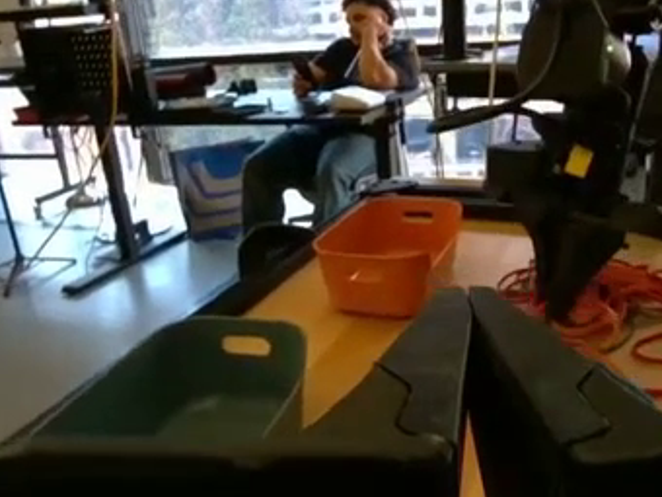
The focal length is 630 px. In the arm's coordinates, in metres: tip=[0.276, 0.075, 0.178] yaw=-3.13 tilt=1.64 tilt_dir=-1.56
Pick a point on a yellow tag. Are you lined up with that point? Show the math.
Yellow tag: pixel (581, 156)
Spot straight below the gripper: below the image
Error right in the image ≈ 0.101 m
Error up in the image ≈ 0.321 m
Image right, in the arm's axes = (cos(yaw), sin(yaw)) = (cos(-3.13), sin(-3.13)) = (-1.000, -0.012)
Image up, in the arm's axes = (-sin(yaw), cos(yaw)) = (0.012, -1.000)
Move = error right * image right + error up * image up = 0.101 * (-1.000, -0.012) + 0.321 * (0.012, -1.000) = (-0.097, -0.322) m
New position = tip + move = (0.276, 0.075) + (-0.097, -0.322) = (0.179, -0.247) m
Length of the move = sqrt((-0.097)^2 + (-0.322)^2) = 0.336 m
Lined up (within 0.02 m)? 0.336 >= 0.02, so no
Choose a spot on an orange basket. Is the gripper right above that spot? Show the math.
Orange basket: pixel (372, 273)
Spot straight below the gripper: below the image
Error right in the image ≈ -0.052 m
Error up in the image ≈ 0.378 m
Image right, in the arm's axes = (cos(yaw), sin(yaw)) = (cos(-3.13), sin(-3.13)) = (-1.000, -0.012)
Image up, in the arm's axes = (-sin(yaw), cos(yaw)) = (0.012, -1.000)
Move = error right * image right + error up * image up = -0.052 * (-1.000, -0.012) + 0.378 * (0.012, -1.000) = (0.057, -0.377) m
New position = tip + move = (0.276, 0.075) + (0.057, -0.377) = (0.333, -0.302) m
Length of the move = sqrt(0.057^2 + (-0.377)^2) = 0.381 m
Lined up (within 0.02 m)? 0.381 >= 0.02, so no
